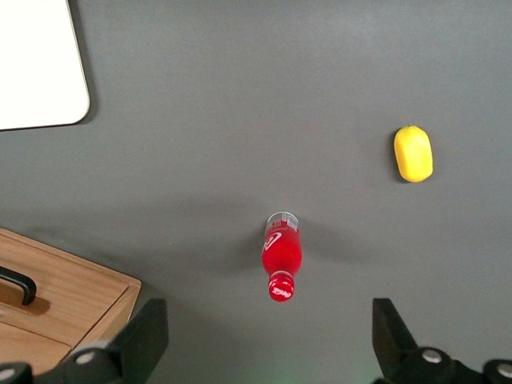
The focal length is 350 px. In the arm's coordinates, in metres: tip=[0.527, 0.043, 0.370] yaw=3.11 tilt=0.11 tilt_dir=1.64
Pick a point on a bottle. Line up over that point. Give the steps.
Bottle: pixel (282, 248)
Spot straight below the gripper: (279, 161)
Gap right in the picture ~ 0.003 m
Gap up in the picture ~ -0.088 m
Picture right, in the arm's axes = (cos(yaw), sin(yaw)) = (cos(3.11), sin(3.11)) = (-1.000, 0.032)
Picture up, in the arm's axes = (-sin(yaw), cos(yaw)) = (-0.032, -1.000)
Move = gap right * picture right + gap up * picture up = 0.003 * (-1.000, 0.032) + (-0.088) * (-0.032, -1.000) = (0.000, 0.088) m
Target = tip + move = (0.527, 0.043) + (0.000, 0.088) = (0.527, 0.131) m
Distance to move = sqrt(0.000**2 + 0.088**2) = 0.088 m
Already lined up (within 0.02 m)? 0.088 >= 0.02, so no
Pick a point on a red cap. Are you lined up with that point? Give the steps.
Red cap: pixel (282, 284)
Spot straight below the gripper: (279, 161)
Gap right in the picture ~ 0.002 m
Gap up in the picture ~ -0.103 m
Picture right, in the arm's axes = (cos(yaw), sin(yaw)) = (cos(3.11), sin(3.11)) = (-1.000, 0.032)
Picture up, in the arm's axes = (-sin(yaw), cos(yaw)) = (-0.032, -1.000)
Move = gap right * picture right + gap up * picture up = 0.002 * (-1.000, 0.032) + (-0.103) * (-0.032, -1.000) = (0.001, 0.103) m
Target = tip + move = (0.527, 0.043) + (0.001, 0.103) = (0.528, 0.146) m
Distance to move = sqrt(0.001**2 + 0.103**2) = 0.103 m
Lined up (within 0.02 m)? 0.103 >= 0.02, so no
